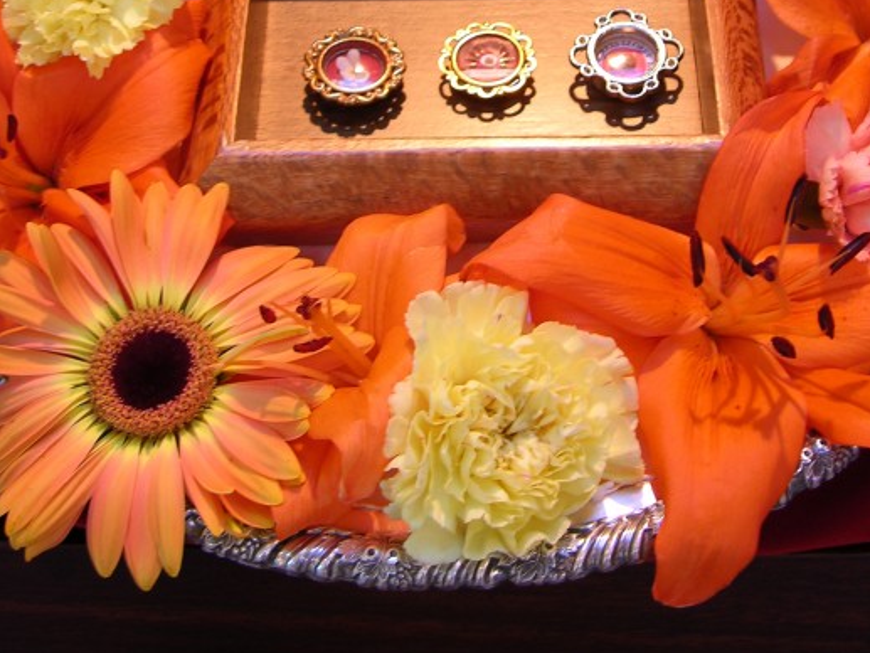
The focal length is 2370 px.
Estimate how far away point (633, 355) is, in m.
0.645
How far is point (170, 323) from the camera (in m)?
0.635
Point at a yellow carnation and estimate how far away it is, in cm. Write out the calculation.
Location: (503, 426)
Edge pixels: (463, 556), (525, 295)
Span in the image = √((525 − 463)² + (556 − 295)²) = 268 px
Actual span ≈ 6.9 cm
Depth = focal length × actual span / span in the image = 2370 × 6.9 / 268 = 61.0 cm
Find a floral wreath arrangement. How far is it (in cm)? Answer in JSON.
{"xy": [391, 315], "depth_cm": 64.9}
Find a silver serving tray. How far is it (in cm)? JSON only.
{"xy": [625, 510], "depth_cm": 63.2}
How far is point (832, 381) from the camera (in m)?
0.635
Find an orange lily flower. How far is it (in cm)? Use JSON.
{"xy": [749, 339], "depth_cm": 64.3}
